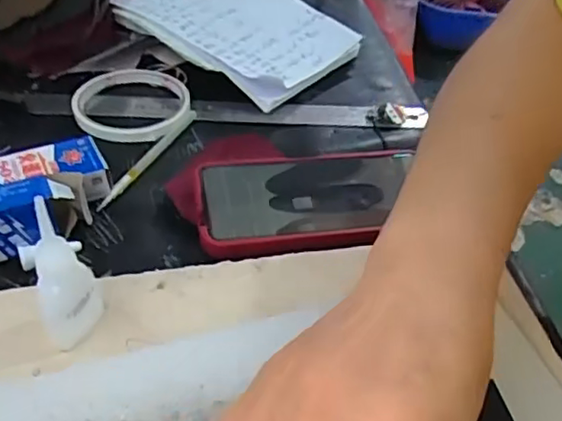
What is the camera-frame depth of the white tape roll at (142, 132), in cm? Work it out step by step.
Edge pixels: (71, 106), (191, 106)
True size parallel to the image plane ≈ 9.2 cm
Apparent size = 191 − 71 = 120 px
Focal length ≈ 600 px
Distance from the camera = focal length × true size / apparent size = 600 × 9.2 / 120 = 46.0 cm
